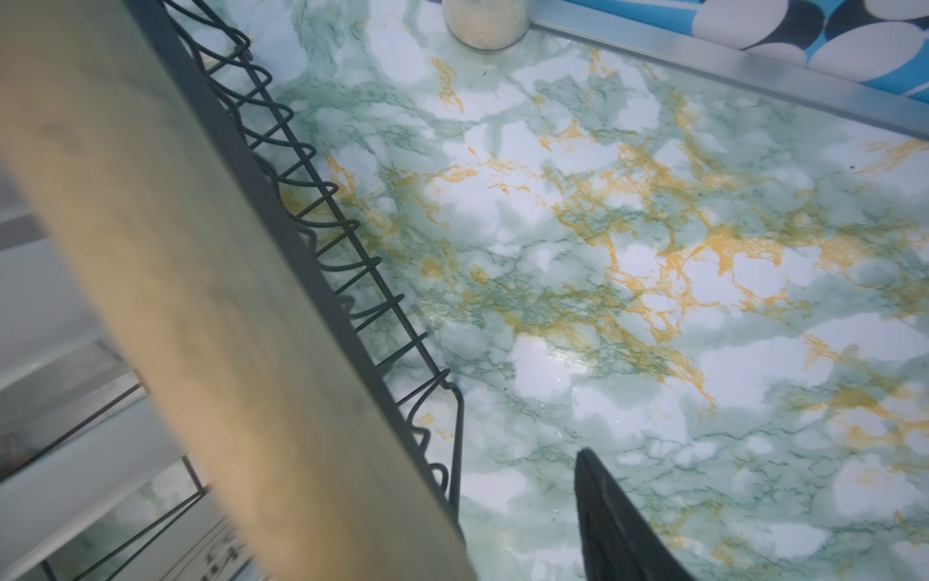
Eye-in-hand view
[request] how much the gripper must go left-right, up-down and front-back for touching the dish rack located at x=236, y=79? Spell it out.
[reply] left by eighteen centimetres; up by eleven centimetres; forward by twenty centimetres
